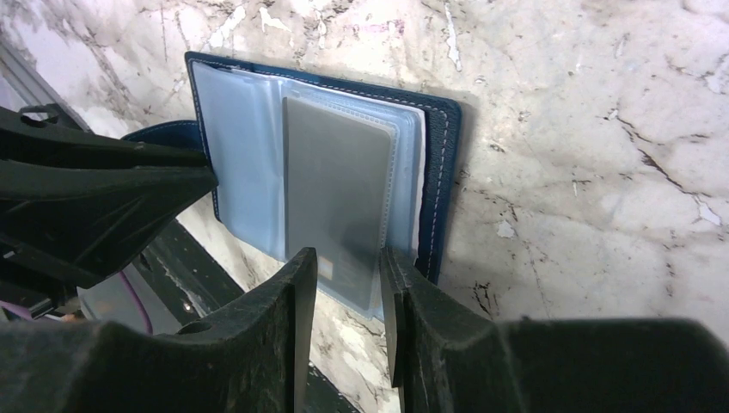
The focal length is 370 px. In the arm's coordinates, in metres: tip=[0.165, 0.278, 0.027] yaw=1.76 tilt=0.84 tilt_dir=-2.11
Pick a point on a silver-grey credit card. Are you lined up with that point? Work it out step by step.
Silver-grey credit card: pixel (335, 198)
Spot straight below the gripper: (364, 247)
Error right in the picture ≈ -0.014 m
Error up in the picture ≈ 0.019 m
Picture right, in the arm's axes = (cos(yaw), sin(yaw)) = (cos(1.76), sin(1.76)) = (-0.188, 0.982)
Picture up, in the arm's axes = (-sin(yaw), cos(yaw)) = (-0.982, -0.188)
Move = error right × picture right + error up × picture up = -0.014 × (-0.188, 0.982) + 0.019 × (-0.982, -0.188) = (-0.016, -0.017) m
Goal = tip + move = (0.165, 0.278) + (-0.016, -0.017) = (0.149, 0.261) m
Distance to move = √((-0.016)² + (-0.017)²) = 0.023 m
Lined up (within 0.02 m)? 0.023 ≥ 0.02, so no
